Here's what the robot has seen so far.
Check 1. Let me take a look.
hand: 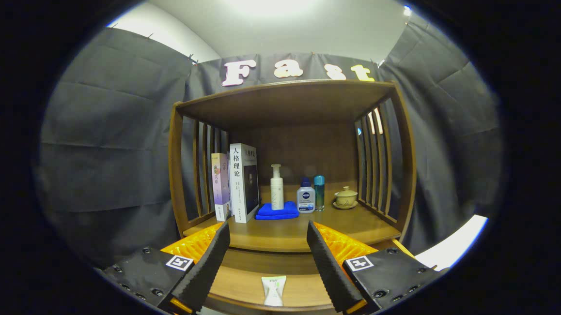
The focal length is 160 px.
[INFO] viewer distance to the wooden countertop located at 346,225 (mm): 369
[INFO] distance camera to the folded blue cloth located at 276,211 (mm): 476
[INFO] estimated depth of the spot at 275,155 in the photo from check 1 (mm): 657
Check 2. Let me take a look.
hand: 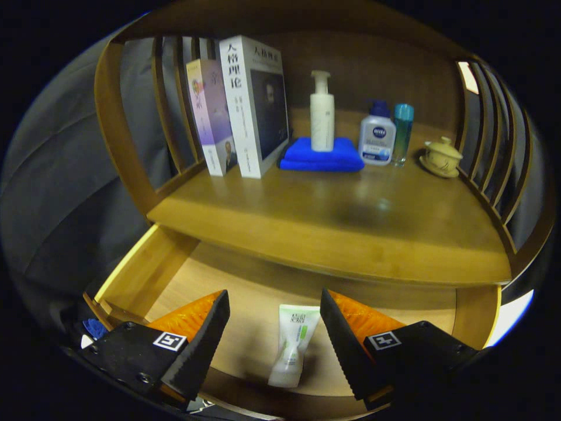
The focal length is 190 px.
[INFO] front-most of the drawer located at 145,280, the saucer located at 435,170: drawer
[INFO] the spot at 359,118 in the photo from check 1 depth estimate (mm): 525
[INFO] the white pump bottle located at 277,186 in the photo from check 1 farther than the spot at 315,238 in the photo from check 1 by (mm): 424
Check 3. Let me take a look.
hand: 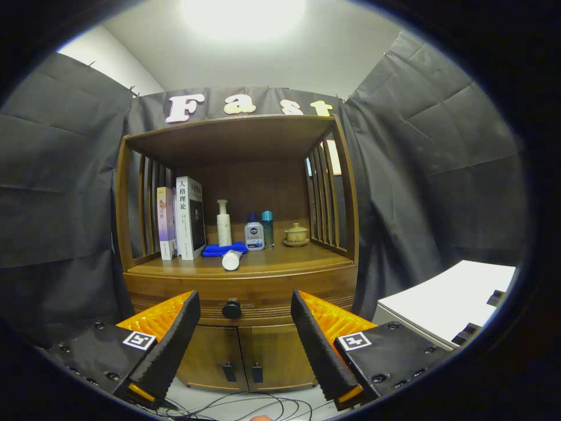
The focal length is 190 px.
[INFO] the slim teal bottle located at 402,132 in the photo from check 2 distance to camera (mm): 261
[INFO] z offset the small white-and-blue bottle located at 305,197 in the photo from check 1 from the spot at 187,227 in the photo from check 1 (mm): 168
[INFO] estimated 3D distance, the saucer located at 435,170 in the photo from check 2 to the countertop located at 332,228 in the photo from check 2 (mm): 274
